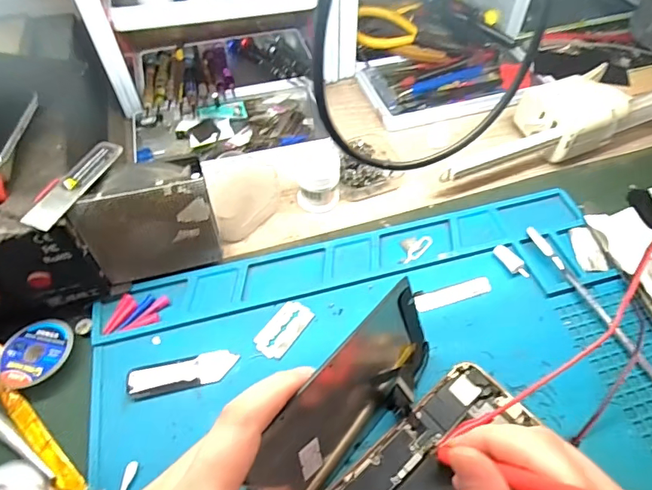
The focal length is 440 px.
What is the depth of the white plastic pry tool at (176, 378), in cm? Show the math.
Edges: (126, 385), (238, 360)
True size across the view ≈ 7.2 cm
Size in the image = √((238 - 126)² + (385 - 360)²) = 115 px
Depth = focal length · true size / size in the image = 440 · 7.2 / 115 = 27.5 cm
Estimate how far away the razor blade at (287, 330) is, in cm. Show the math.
Edges: (303, 305), (262, 354)
True size across the view ≈ 4.4 cm
Size in the image = √((303 - 262)² + (354 - 305)²) = 64 px
Depth = focal length · true size / size in the image = 440 · 4.4 / 64 = 30.3 cm
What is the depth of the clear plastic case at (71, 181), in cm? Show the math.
Edges: (31, 227), (116, 143)
True size across the view ≈ 6.9 cm
Size in the image = √((116 - 31)² + (227 - 143)²) = 120 px
Depth = focal length · true size / size in the image = 440 · 6.9 / 120 = 25.3 cm
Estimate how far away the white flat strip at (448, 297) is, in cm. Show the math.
Edges: (415, 304), (490, 284)
True size across the view ≈ 5.5 cm
Size in the image = √((490 - 415)² + (304 - 284)²) = 78 px
Depth = focal length · true size / size in the image = 440 · 5.5 / 78 = 31.0 cm
